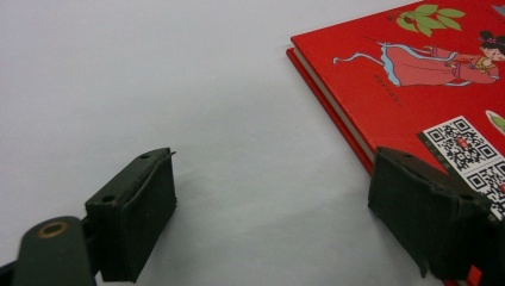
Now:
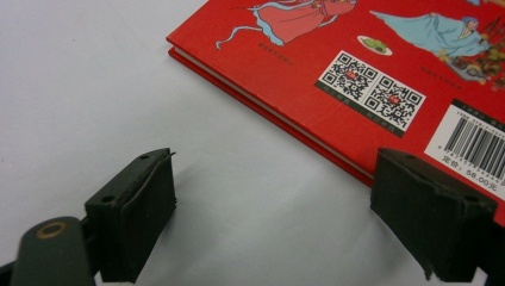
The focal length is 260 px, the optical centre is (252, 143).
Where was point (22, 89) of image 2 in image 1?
[257, 74]
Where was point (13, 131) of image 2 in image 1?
[253, 110]
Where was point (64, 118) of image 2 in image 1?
[296, 108]
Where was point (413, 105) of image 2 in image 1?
out of view
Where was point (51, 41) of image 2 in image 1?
[277, 37]
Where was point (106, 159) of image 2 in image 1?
[339, 155]
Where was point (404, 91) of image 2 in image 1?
out of view
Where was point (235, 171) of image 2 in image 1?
hidden
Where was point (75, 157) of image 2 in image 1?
[310, 147]
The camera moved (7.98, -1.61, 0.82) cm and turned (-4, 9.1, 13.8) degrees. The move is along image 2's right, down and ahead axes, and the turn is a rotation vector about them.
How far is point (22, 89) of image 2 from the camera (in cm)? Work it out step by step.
Match in image 1: (257, 74)
Lens distortion: small
Corrected for the turn = (257, 74) rotated by (4, -9.1, -13.8) degrees = (196, 59)
Shift in x = 196 - 22 = 174 px
Pixels from centre = 196 - 252 = -56 px
Depth = (focal length · move right - pixels from centre · move ahead) / shift = (260 · 7.98 - (-56) · 0.82) / 174 = (2074.8 - (-45.92)) / 174 = 2120.72 / 174 = 12.2 cm
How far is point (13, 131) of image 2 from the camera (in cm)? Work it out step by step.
Match in image 1: (253, 110)
Lens distortion: small
Corrected for the turn = (253, 110) rotated by (4, -9.1, -13.8) degrees = (201, 97)
Shift in x = 201 - 13 = 188 px
Pixels from centre = 201 - 252 = -51 px
Depth = (focal length · move right - pixels from centre · move ahead) / shift = (260 · 7.98 - (-51) · 0.82) / 188 = (2074.8 - (-41.82)) / 188 = 2116.62 / 188 = 11.3 cm
